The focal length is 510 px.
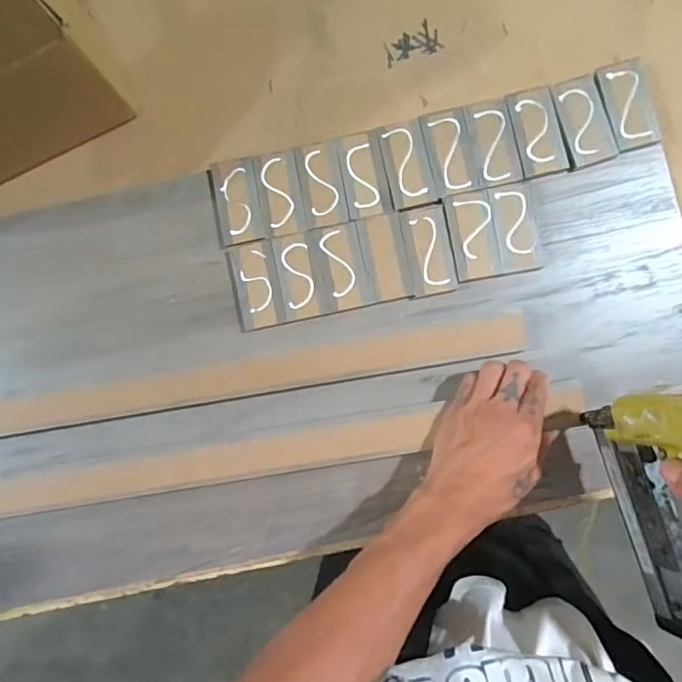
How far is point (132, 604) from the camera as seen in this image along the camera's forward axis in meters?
1.332

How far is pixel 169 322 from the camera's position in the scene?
0.481m

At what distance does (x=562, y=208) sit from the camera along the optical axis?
469 millimetres

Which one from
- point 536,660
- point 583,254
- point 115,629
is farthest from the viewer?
point 115,629

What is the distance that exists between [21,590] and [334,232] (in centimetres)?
45.5

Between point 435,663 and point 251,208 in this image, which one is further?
point 251,208

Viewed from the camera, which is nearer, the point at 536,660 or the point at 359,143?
the point at 536,660

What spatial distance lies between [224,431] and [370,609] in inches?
8.51

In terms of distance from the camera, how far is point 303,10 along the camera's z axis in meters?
0.502

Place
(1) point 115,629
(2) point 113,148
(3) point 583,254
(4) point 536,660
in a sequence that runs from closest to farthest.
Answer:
(4) point 536,660, (3) point 583,254, (2) point 113,148, (1) point 115,629

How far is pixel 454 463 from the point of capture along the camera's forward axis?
1.307 ft

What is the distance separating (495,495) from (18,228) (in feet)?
1.617

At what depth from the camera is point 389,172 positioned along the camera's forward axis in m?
0.478

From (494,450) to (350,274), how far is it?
0.198m

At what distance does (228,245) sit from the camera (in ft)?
1.582

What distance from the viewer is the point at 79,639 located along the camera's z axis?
4.295 feet

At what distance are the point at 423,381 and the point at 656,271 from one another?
0.234m

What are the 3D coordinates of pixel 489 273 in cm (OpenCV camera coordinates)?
(13.5, -6.1, 46.4)

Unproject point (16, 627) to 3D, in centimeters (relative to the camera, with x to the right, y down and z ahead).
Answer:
(-82.3, 72.8, 129.3)

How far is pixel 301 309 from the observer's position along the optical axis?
18.61 inches

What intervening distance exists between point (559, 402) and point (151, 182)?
0.437 meters

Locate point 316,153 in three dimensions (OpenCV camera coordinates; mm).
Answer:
(-23, -176, 480)

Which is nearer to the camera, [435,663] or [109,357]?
[435,663]
